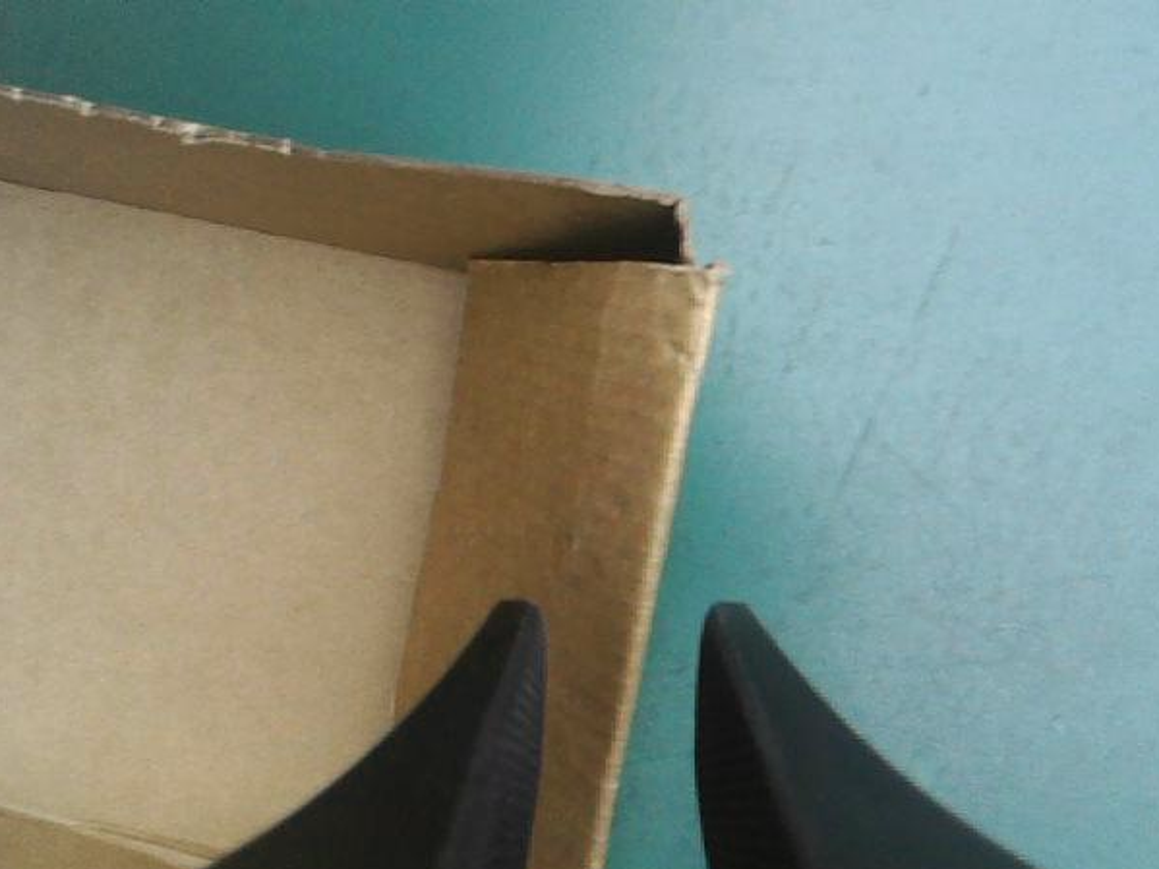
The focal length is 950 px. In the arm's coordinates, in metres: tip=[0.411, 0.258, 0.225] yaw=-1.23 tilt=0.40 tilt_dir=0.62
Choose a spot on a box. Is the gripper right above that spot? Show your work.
Box: pixel (326, 401)
Where the gripper would land: (670, 554)
Error right in the picture ~ -0.088 m
Error up in the picture ~ 0.038 m
Picture right, in the arm's axes = (cos(yaw), sin(yaw)) = (cos(-1.23), sin(-1.23)) = (0.334, -0.942)
Picture up, in the arm's axes = (-sin(yaw), cos(yaw)) = (0.942, 0.334)
Move = error right * picture right + error up * picture up = -0.088 * (0.334, -0.942) + 0.038 * (0.942, 0.334) = (0.006, 0.096) m
Goal = tip + move = (0.411, 0.258) + (0.006, 0.096) = (0.417, 0.354) m
Distance to move = sqrt(0.006**2 + 0.096**2) = 0.096 m
Lined up (within 0.02 m)? 0.096 >= 0.02, so no
